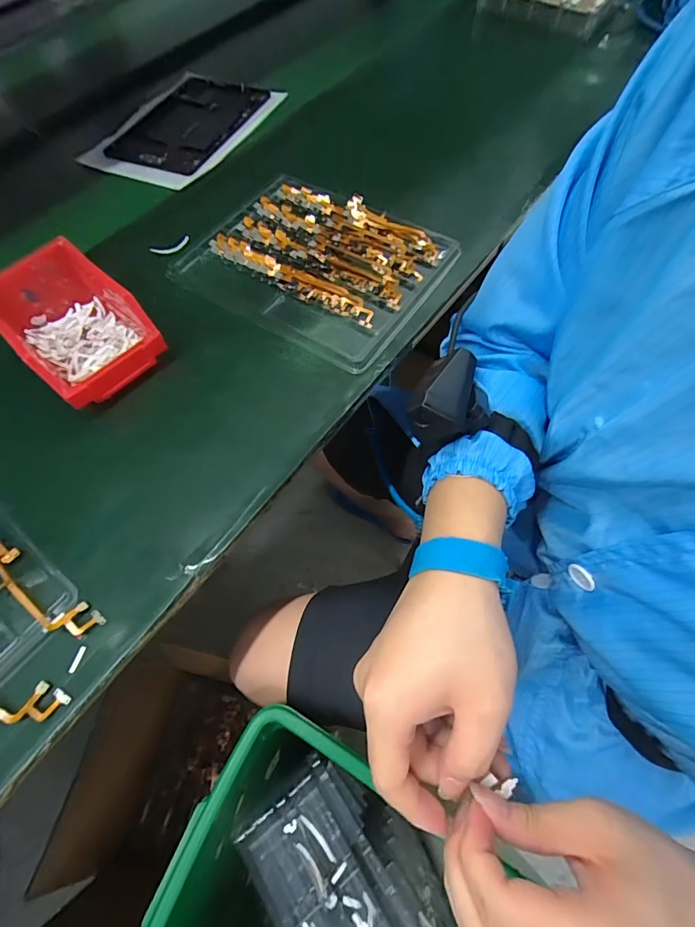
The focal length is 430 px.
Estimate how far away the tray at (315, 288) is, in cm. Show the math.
Edges: (170, 276), (460, 250)
True span ~ 34.4 cm
Apparent span = sqrt((460 - 170)**2 + (276 - 250)**2) = 291 px
Distance = focal length * true span / apparent span = 430 * 34.4 / 291 = 50.8 cm
